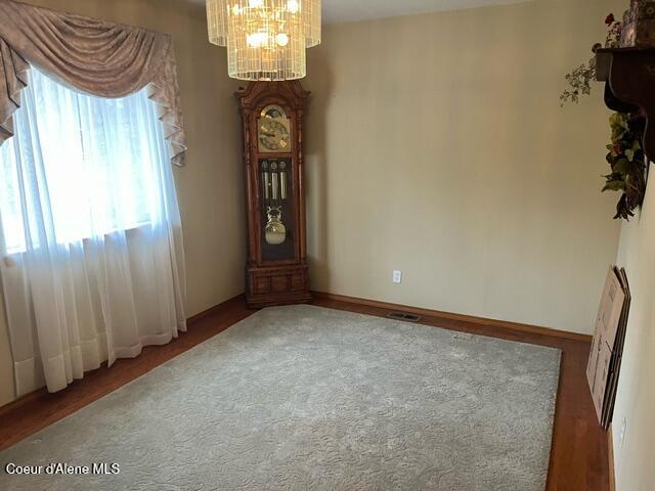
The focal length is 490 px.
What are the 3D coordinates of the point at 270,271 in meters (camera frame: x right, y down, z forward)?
(-0.51, 0.23, 4.34)

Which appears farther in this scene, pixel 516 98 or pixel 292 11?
pixel 516 98

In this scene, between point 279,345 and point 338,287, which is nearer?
point 279,345

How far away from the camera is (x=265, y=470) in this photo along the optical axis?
7.19ft

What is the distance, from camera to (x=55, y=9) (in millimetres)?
2709

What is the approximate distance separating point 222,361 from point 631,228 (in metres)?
2.62

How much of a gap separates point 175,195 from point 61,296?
3.64 feet

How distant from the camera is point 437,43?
3764mm

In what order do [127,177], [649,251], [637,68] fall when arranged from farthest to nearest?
[127,177]
[649,251]
[637,68]

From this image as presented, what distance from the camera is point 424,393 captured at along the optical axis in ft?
9.33

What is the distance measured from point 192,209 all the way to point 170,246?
0.48 metres

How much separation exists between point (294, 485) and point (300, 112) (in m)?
2.97

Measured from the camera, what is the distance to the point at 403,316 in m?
4.14

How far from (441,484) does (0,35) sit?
293 cm

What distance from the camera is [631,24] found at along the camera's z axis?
1.47 metres

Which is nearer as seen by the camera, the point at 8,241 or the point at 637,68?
the point at 637,68

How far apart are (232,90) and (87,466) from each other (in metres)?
3.13

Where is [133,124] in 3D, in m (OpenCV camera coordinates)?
(-1.30, -0.81, 3.26)

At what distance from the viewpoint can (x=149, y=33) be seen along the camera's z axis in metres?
3.22

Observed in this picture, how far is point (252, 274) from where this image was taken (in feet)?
14.1

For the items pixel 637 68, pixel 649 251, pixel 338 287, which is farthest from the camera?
pixel 338 287

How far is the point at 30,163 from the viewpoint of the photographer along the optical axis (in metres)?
2.64

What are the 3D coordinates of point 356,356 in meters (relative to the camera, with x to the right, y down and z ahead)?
(0.20, 0.76, 3.34)
